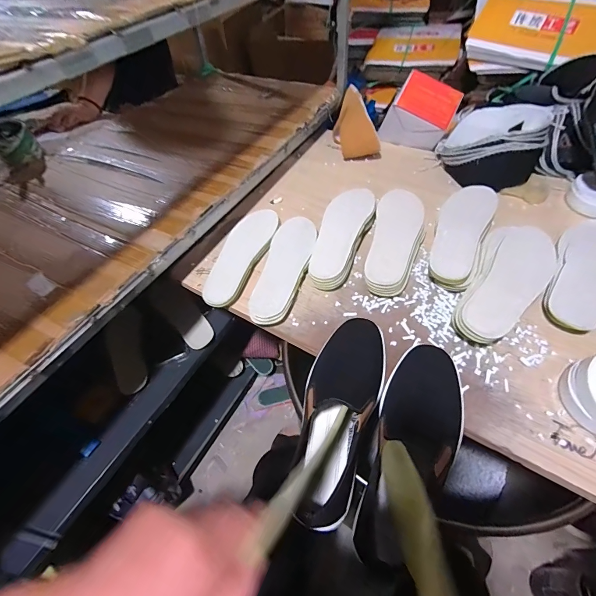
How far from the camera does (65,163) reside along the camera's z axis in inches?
29.98

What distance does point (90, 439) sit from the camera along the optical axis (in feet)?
2.092

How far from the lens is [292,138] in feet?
2.548

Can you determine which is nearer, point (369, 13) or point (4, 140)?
point (4, 140)

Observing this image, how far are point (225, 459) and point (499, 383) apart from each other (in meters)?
0.833

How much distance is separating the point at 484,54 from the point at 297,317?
84.1 centimetres

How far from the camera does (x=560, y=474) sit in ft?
1.295

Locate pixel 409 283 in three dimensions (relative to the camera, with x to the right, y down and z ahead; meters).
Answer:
(0.193, -0.025, 0.572)

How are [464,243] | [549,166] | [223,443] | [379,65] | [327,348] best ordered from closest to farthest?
[327,348], [464,243], [549,166], [223,443], [379,65]

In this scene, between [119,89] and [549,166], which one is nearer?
[549,166]

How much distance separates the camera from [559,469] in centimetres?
39.6

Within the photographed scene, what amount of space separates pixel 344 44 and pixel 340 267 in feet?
2.161

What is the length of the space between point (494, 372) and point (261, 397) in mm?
792

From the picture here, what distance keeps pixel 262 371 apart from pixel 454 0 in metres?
1.592

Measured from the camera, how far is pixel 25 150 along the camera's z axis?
29.18 inches

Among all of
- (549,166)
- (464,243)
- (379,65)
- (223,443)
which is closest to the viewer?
(464,243)

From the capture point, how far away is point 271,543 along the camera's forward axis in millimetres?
220

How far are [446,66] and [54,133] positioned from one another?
1.266 metres

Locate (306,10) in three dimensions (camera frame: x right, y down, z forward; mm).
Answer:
(54, -1722, 1985)

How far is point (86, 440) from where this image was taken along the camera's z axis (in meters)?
0.634

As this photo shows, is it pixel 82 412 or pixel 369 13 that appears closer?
pixel 82 412

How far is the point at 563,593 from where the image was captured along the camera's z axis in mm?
691

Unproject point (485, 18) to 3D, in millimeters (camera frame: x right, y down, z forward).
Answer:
(470, -701, 830)
